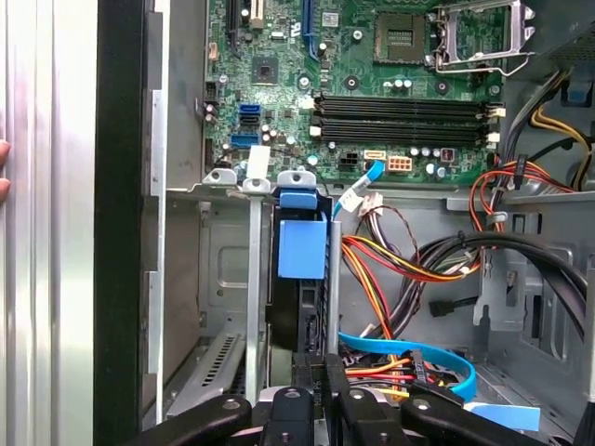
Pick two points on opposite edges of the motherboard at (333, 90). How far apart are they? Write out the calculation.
True span: about 24.1 cm
Endpoints: (205, 88), (500, 93)
Span in the image = sqrt((500 - 205)^2 + (93 - 88)^2) = 295 px
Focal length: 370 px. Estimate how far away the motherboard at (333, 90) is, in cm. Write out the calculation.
Depth = focal length * true span / span in the image = 370 * 24.1 / 295 = 30.2 cm
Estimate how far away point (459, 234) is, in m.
0.266
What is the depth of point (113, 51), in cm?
14.6
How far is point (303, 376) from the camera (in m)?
0.135
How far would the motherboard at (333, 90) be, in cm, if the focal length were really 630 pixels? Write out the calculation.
Depth = focal length * true span / span in the image = 630 * 24.1 / 295 = 51.5 cm
